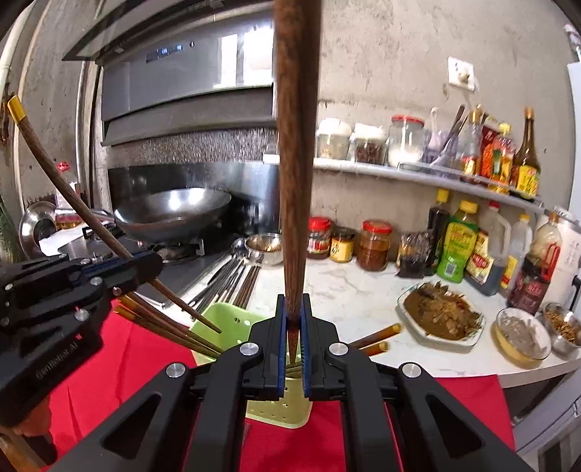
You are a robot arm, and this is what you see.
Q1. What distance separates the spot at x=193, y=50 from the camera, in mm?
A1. 555 mm.

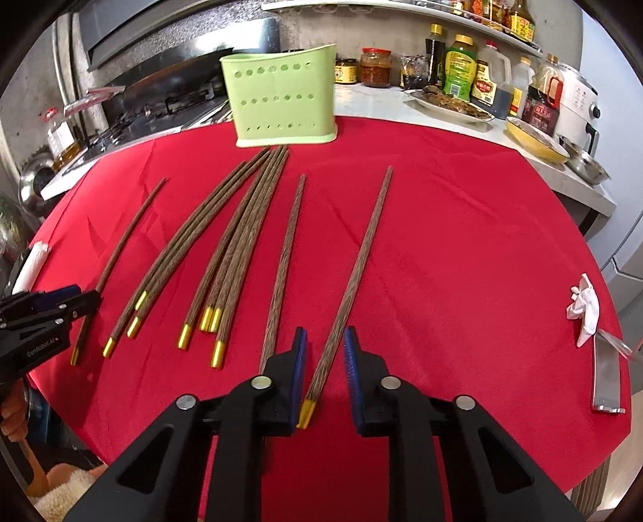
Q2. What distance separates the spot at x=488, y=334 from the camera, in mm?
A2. 138 mm.

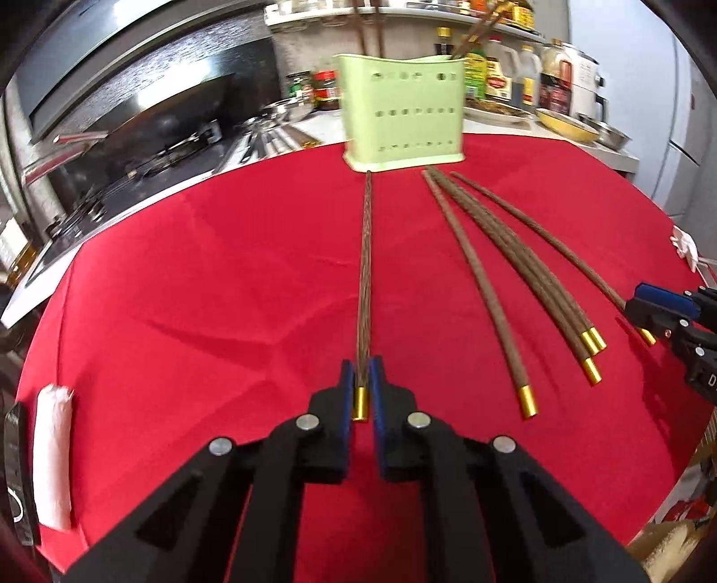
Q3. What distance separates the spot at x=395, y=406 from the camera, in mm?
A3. 86 mm.

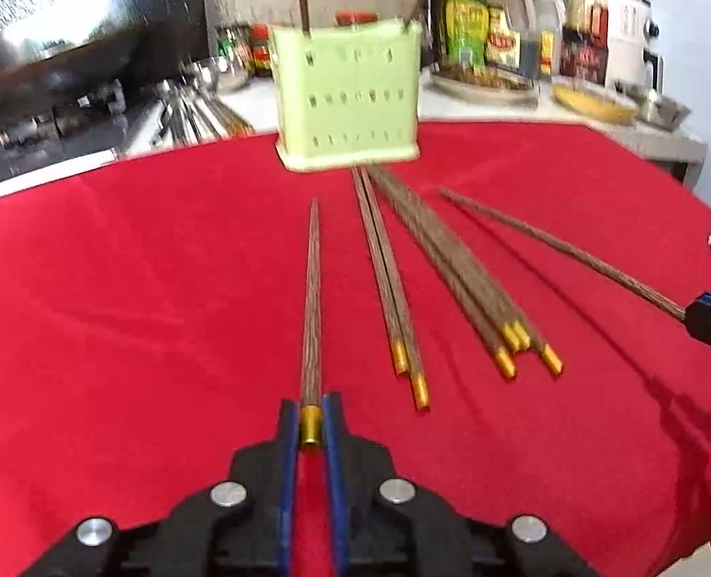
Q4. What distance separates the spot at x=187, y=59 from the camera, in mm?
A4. 749 mm.

